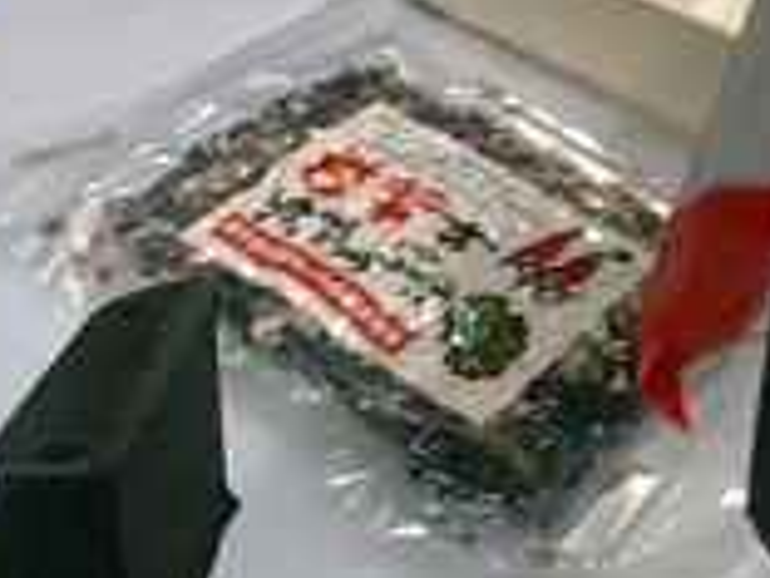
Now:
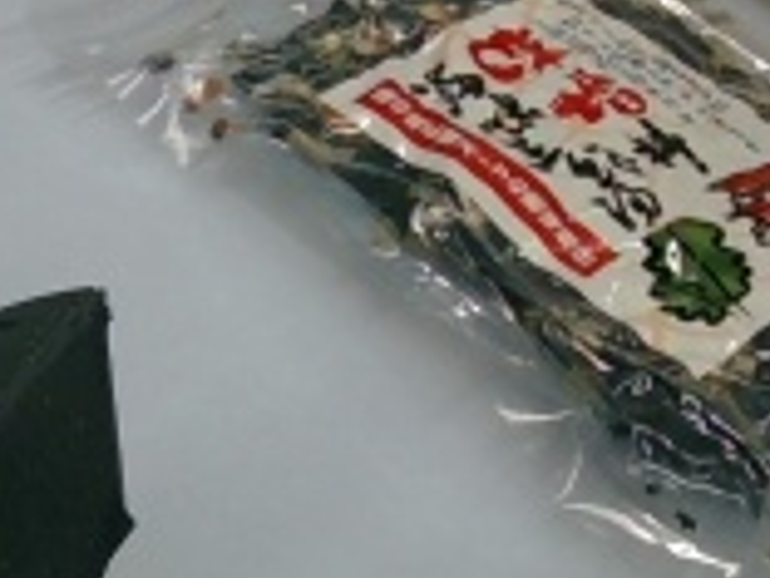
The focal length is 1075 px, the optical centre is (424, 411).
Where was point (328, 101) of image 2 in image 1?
[188, 237]
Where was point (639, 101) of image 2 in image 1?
[441, 197]
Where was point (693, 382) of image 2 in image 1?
[475, 429]
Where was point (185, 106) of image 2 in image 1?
[75, 258]
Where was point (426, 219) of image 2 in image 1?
[265, 327]
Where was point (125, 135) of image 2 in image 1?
[31, 289]
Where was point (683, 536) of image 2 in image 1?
[468, 551]
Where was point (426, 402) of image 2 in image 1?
[278, 471]
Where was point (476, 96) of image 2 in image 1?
[307, 215]
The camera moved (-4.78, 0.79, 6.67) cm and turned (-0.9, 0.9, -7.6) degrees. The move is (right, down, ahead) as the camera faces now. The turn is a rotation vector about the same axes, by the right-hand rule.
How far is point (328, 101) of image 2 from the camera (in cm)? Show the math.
Match in image 1: (188, 237)
Lens distortion: small
Without the rotation = (188, 237) rotated by (0.9, -0.9, 7.6) degrees = (196, 188)
Disparity in x = 196 - 328 = -132 px
Pixels from centre = 196 - 424 = -228 px
Depth = (focal length * move right - pixels from centre * move ahead) / disparity = (1075 * (-4.78) - (-228) * 6.67) / (-132) = (-5138.5 - (-1520.76)) / (-132) = -3617.74 / (-132) = 27.4 cm
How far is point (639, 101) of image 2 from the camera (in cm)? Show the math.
Match in image 1: (441, 197)
Lens distortion: small
Without the rotation = (441, 197) rotated by (0.9, -0.9, 7.6) degrees = (454, 183)
Disparity in x = 454 - 639 = -185 px
Pixels from centre = 454 - 424 = 30 px
Depth = (focal length * move right - pixels from centre * move ahead) / disparity = (1075 * (-4.78) - 30 * 6.67) / (-185) = (-5138.5 - 200.1) / (-185) = -5338.6 / (-185) = 28.9 cm
